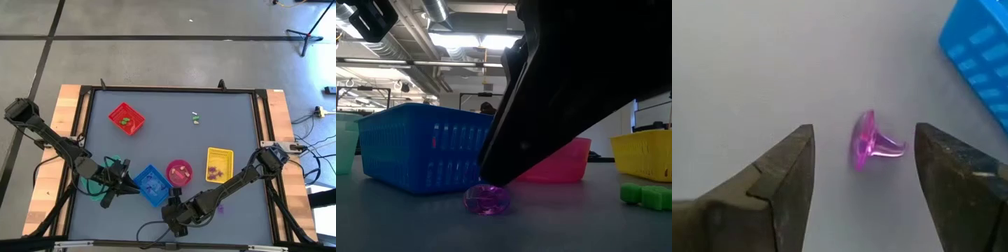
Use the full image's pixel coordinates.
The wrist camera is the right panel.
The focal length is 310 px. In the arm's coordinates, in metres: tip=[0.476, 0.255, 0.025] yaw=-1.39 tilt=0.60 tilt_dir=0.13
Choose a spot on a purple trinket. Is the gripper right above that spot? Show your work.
Purple trinket: pixel (872, 141)
Going straight down, the gripper lands at: (857, 146)
Gap right in the image ≈ 0.006 m
Gap up in the image ≈ 0.001 m
Image right, in the arm's axes = (cos(yaw), sin(yaw)) = (cos(-1.39), sin(-1.39)) = (0.180, -0.984)
Image up, in the arm's axes = (-sin(yaw), cos(yaw)) = (0.984, 0.180)
Move = gap right × image right + gap up × image up = 0.006 × (0.180, -0.984) + 0.001 × (0.984, 0.180) = (0.002, -0.006) m
Goal = tip + move = (0.476, 0.255) + (0.002, -0.006) = (0.478, 0.249) m
Distance to move = √(0.002² + (-0.006)²) = 0.006 m
Lined up (within 0.02 m)? 0.006 < 0.02, so yes
